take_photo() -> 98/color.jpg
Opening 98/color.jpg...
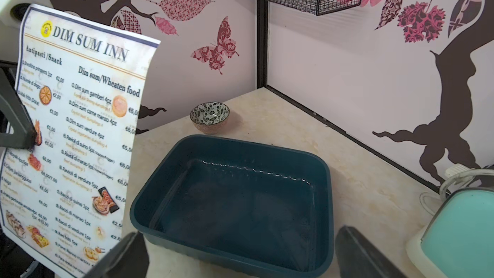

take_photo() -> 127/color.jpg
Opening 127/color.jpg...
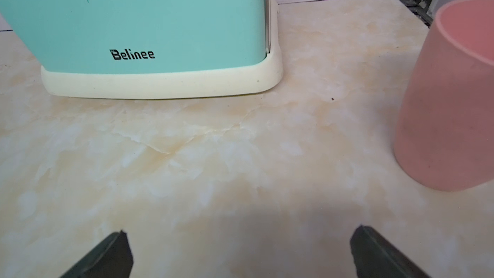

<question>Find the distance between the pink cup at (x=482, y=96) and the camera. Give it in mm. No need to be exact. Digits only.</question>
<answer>115</answer>
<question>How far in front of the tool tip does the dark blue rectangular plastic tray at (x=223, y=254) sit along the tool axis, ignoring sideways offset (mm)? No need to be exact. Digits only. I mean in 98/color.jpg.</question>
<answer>167</answer>
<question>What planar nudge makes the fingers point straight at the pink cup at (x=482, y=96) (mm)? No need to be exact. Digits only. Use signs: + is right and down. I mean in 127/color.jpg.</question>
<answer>[117, -41]</answer>
